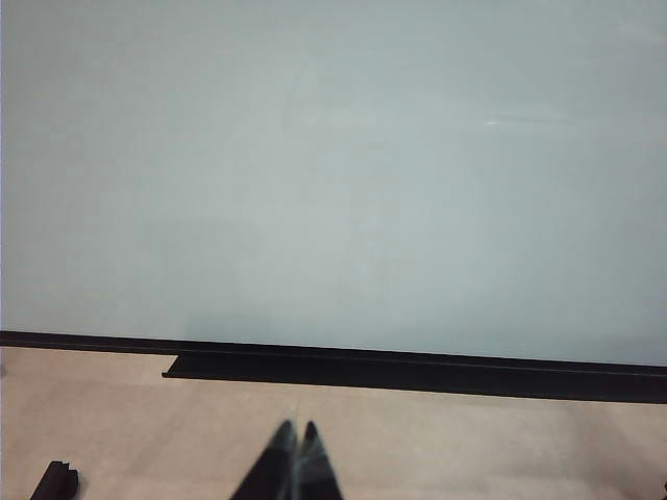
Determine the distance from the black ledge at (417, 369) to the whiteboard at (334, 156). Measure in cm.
28.4 centimetres
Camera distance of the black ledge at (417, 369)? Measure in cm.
59.7 centimetres
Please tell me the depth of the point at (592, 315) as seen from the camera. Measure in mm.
590 millimetres
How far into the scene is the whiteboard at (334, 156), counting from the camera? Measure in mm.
520 millimetres
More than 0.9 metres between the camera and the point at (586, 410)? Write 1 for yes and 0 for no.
0
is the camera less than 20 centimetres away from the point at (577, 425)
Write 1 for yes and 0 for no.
0
